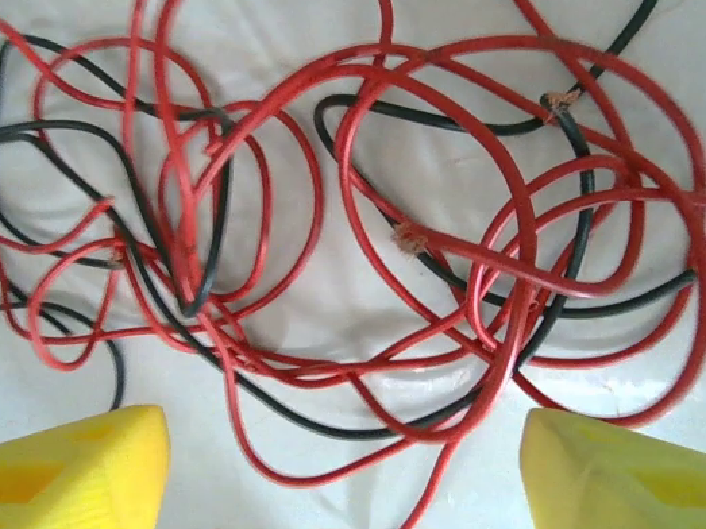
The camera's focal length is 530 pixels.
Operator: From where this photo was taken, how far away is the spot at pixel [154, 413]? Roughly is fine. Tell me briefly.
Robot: Roughly 9cm.
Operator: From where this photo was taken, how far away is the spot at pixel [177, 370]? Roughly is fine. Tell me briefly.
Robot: Roughly 22cm.
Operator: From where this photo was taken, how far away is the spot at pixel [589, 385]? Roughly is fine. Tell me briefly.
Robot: Roughly 16cm.
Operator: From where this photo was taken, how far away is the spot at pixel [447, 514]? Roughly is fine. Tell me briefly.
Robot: Roughly 19cm.
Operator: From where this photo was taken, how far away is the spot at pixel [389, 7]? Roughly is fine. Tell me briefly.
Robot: Roughly 15cm.
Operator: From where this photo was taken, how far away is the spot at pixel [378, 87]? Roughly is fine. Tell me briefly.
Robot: Roughly 15cm.
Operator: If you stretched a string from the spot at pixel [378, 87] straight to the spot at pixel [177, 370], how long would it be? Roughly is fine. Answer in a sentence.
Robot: They're about 14cm apart.
